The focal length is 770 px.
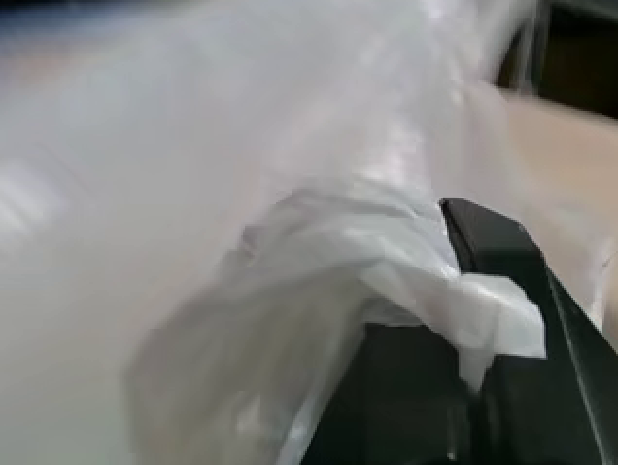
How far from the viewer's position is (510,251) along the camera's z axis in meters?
0.069

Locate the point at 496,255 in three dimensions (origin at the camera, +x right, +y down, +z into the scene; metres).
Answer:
(0.017, 0.002, 0.069)

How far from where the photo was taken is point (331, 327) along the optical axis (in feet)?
0.237

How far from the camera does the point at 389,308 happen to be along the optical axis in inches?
2.78

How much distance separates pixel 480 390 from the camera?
2.54 inches

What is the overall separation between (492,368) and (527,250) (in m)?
0.012

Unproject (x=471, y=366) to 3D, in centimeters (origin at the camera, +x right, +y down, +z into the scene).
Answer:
(1.4, 1.1, 6.6)

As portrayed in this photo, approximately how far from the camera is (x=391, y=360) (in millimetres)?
65

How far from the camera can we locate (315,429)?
6.3 centimetres

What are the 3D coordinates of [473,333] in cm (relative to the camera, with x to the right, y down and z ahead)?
(1.4, 0.9, 6.6)

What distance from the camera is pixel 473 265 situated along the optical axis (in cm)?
6.9

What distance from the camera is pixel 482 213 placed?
2.95 inches

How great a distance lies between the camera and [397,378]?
6.4 cm
